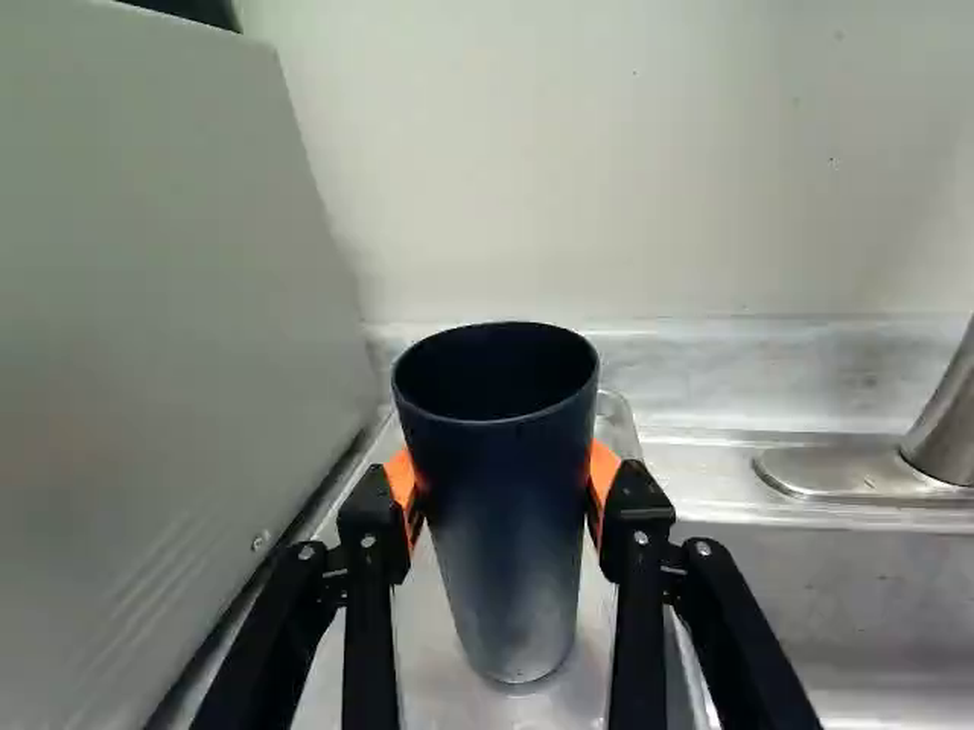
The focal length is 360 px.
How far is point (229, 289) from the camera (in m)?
0.207
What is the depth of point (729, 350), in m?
0.336
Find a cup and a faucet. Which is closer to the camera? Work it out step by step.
Cup: pixel (495, 399), depth ≈ 17.0 cm
Faucet: pixel (871, 475), depth ≈ 27.5 cm
Compare the depths: 17.0 < 27.5
Answer: cup
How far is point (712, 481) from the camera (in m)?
0.301
